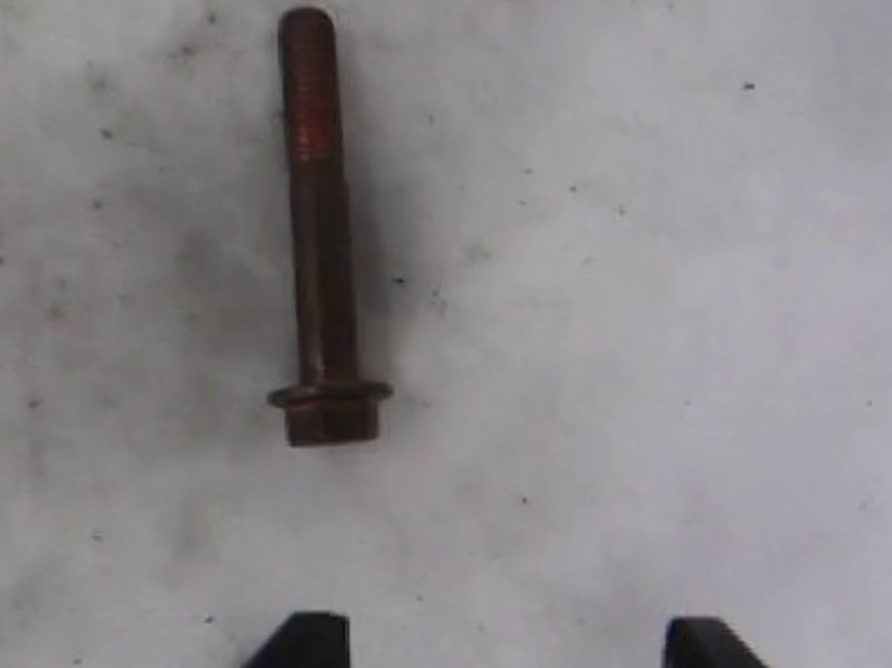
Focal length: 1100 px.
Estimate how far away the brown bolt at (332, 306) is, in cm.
19.4
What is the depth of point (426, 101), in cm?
19.5
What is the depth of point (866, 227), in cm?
20.7
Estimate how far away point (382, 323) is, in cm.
19.2
